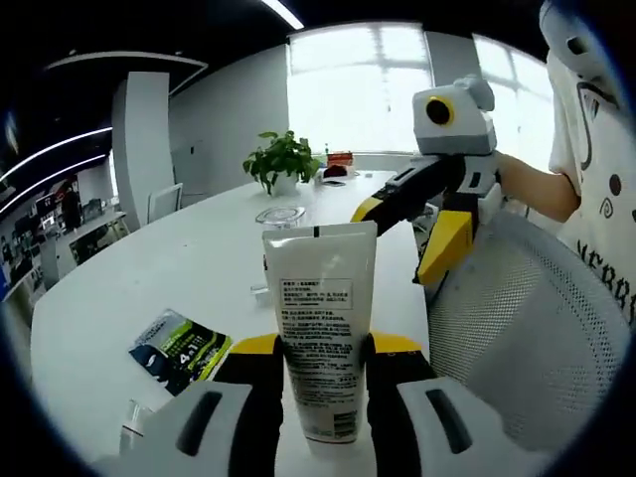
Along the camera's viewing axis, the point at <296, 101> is two hundred twenty centimetres out.
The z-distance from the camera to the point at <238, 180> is two hundred seventy-two centimetres.
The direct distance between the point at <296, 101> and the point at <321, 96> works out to thirty-two centimetres.
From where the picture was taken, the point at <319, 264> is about ten centimetres away.
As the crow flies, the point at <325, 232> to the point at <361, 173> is one hundred seventy centimetres.
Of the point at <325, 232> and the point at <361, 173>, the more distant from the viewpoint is the point at <361, 173>.
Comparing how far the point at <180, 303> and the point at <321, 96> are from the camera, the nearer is the point at <180, 303>.
